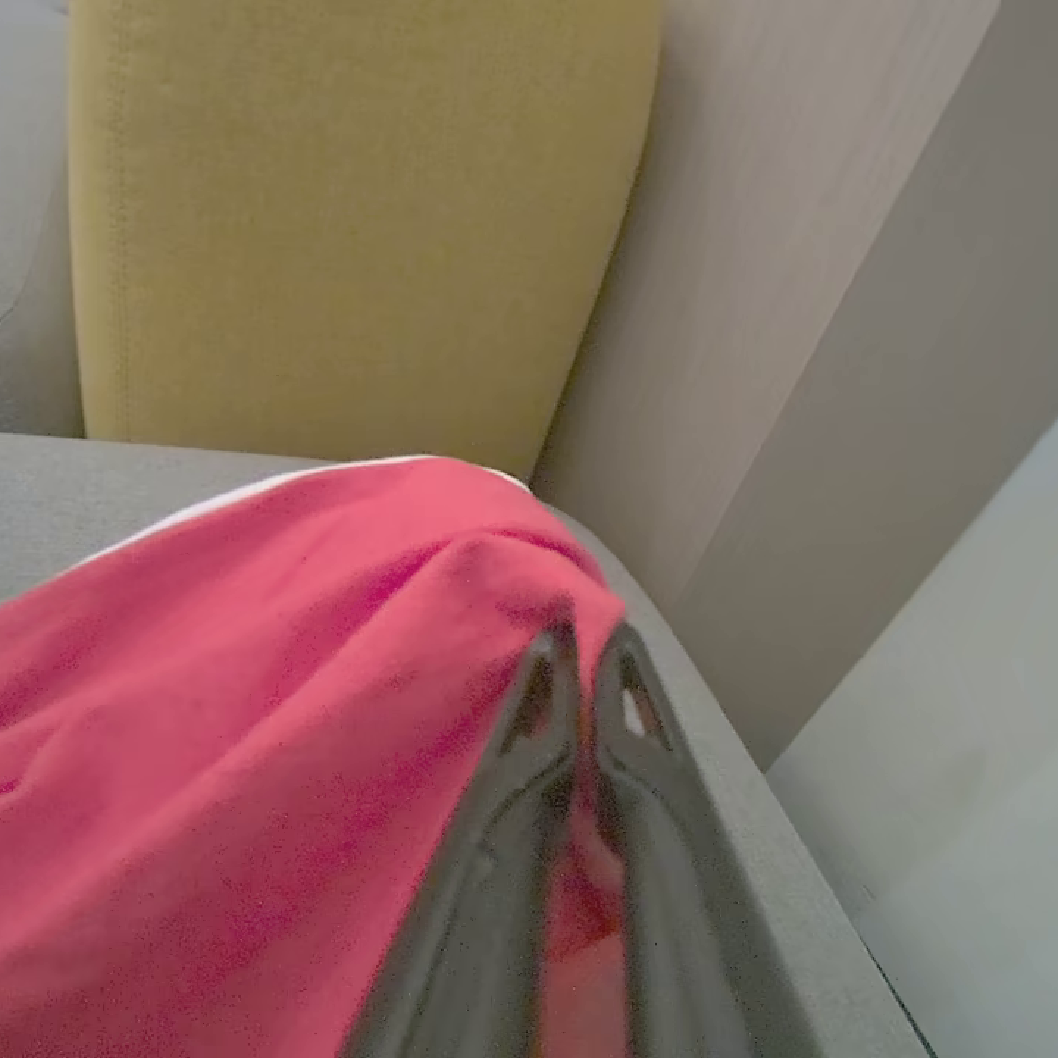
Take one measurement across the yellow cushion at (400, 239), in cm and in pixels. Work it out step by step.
Physical size ≈ 30.2 cm
Endpoints: (71, 239), (617, 239)
Size in the image = 617 − 71 = 546 px
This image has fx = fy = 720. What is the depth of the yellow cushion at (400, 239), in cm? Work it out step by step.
Depth = focal length × physical size ÷ size in the image = 720 × 30.2 ÷ 546 = 39.8 cm
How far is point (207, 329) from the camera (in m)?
0.392
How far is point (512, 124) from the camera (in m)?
0.373
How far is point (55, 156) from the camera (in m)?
0.644
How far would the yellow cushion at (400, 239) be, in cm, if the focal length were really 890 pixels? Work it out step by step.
Depth = focal length × physical size ÷ size in the image = 890 × 30.2 ÷ 546 = 49.2 cm
